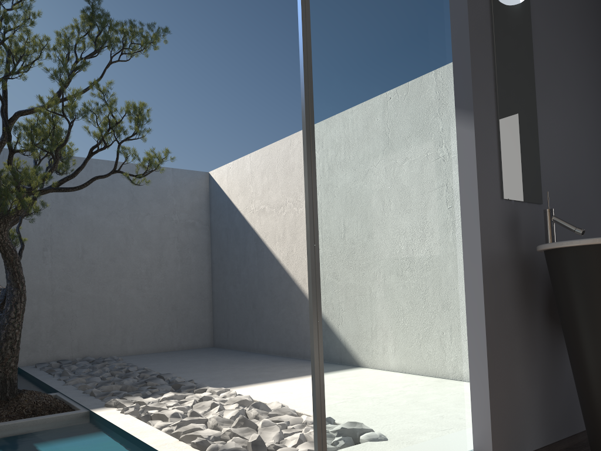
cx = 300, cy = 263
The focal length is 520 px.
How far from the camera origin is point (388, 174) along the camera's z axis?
219cm

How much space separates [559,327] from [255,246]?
15.9 feet

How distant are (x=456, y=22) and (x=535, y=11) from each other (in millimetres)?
651

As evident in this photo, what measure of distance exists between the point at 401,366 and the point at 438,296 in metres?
0.39

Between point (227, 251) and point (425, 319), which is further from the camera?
point (227, 251)

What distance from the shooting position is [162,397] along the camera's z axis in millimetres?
3985

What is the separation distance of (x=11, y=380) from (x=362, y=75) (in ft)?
11.0

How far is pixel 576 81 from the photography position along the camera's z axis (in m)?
3.02

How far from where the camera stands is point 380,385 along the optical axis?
208cm

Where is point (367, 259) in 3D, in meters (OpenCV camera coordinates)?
(0.27, -0.01, 2.09)

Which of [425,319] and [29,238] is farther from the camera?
[29,238]

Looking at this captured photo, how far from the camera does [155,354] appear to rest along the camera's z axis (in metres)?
7.34

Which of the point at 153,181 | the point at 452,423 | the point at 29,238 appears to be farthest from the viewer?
the point at 153,181

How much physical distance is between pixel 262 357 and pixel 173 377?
1685mm

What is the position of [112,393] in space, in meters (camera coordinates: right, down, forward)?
(-1.57, 1.09, 4.36)

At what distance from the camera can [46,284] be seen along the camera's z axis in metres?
6.73

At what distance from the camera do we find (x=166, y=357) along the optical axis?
6.94m

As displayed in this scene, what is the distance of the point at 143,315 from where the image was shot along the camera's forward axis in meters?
7.47

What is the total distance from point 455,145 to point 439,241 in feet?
1.59

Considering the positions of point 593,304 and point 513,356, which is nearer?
point 593,304

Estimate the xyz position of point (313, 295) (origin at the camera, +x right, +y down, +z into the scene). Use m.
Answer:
(0.05, 0.12, 1.90)

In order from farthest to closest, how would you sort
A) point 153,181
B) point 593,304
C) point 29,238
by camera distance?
point 153,181
point 29,238
point 593,304

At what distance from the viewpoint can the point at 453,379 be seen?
236 centimetres
